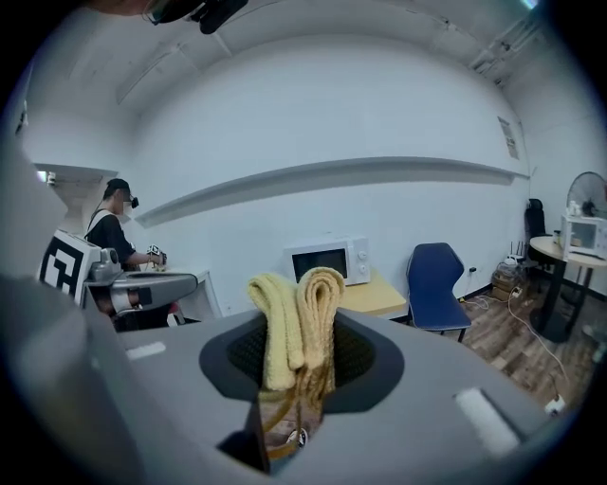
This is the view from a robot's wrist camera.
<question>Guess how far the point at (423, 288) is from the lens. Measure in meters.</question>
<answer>0.864 meters</answer>
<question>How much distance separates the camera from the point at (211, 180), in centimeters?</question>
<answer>96.7 centimeters</answer>
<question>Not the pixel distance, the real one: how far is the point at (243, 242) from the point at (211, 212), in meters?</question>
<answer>0.432 meters</answer>
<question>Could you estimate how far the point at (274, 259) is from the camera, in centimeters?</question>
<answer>118.1 centimeters</answer>
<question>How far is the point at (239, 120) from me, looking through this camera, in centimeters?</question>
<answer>88.0 centimeters</answer>
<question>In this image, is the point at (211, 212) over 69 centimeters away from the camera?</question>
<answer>Yes</answer>
